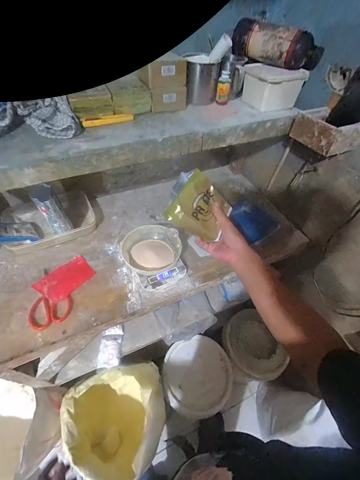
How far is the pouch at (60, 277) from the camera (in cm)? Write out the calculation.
Edge pixels: (41, 295), (88, 263)
Physical span ≈ 16.2 cm
Apparent span = √((88 - 41)² + (295 - 263)²) = 57 px
Focal length ≈ 220 px
Depth = focal length × physical span / apparent span = 220 × 16.2 / 57 = 62.5 cm
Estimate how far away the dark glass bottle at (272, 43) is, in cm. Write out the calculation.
Edge pixels: (232, 34), (322, 56)
Physical span ≈ 25.6 cm
Apparent span = √((322 - 232)² + (56 - 34)²) = 93 px
Depth = focal length × physical span / apparent span = 220 × 25.6 / 93 = 60.6 cm
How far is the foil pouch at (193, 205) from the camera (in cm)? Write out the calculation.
Edge pixels: (173, 186), (228, 215)
Physical span ≈ 14.5 cm
Apparent span = √((228 - 173)² + (215 - 186)²) = 62 px
Depth = focal length × physical span / apparent span = 220 × 14.5 / 62 = 51.5 cm
